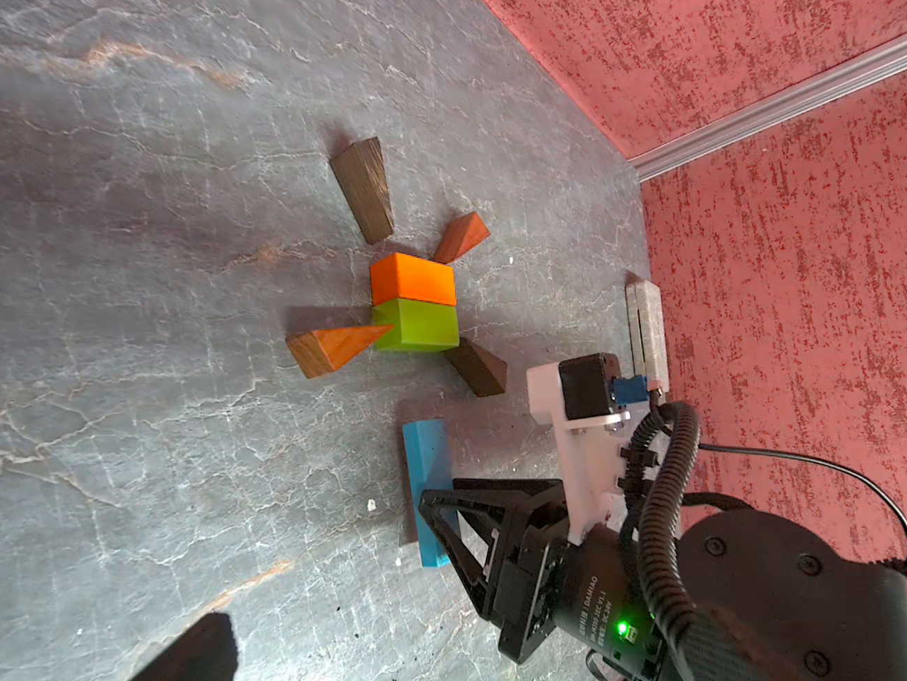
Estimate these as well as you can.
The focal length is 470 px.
### What forward advance puts the fingertips level with the lime-green block at 416,325?
About 24.3 cm.

### What forward advance puts the fingertips level with the orange block at 412,279?
About 25.9 cm.

### Compute the lateral displacement of the orange block at 412,279 from the center of the fingertips.
Left: 3.6 cm.

